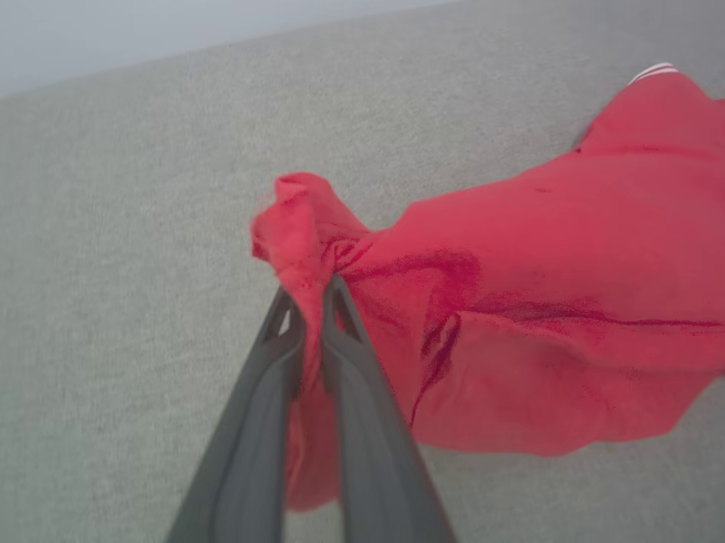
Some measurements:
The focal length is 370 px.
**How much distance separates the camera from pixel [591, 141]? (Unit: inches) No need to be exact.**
Roughly 10 inches

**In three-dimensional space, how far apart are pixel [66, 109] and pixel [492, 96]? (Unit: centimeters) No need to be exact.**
Roughly 35 centimeters

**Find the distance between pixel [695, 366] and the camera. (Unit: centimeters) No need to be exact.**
Roughly 18 centimeters

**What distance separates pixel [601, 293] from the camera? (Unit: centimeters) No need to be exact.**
Roughly 17 centimeters

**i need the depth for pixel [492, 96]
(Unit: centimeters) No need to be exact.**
Roughly 29 centimeters

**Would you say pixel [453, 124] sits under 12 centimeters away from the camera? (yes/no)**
No

